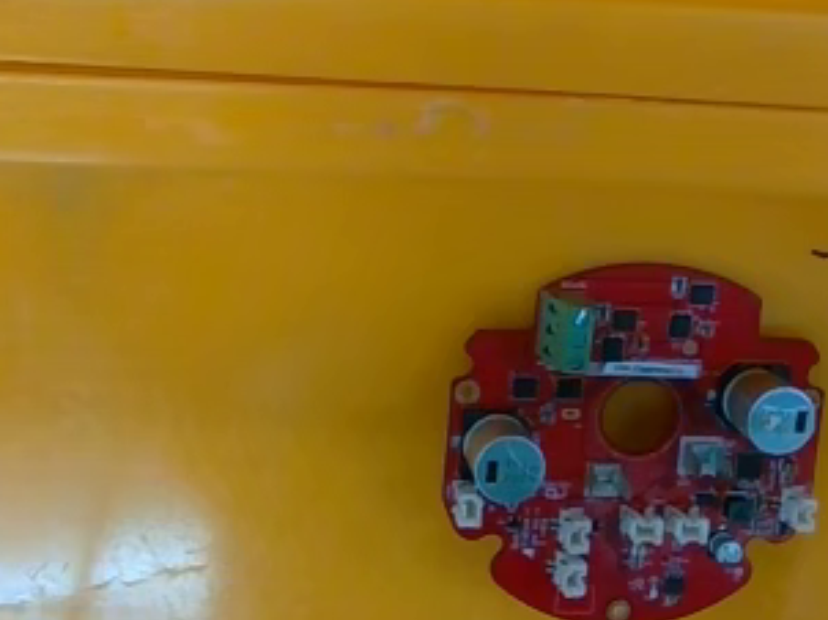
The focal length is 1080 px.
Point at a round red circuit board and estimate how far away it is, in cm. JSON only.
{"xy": [612, 451], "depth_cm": 25.7}
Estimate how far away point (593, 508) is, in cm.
25.7
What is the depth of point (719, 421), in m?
0.26
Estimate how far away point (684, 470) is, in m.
0.26
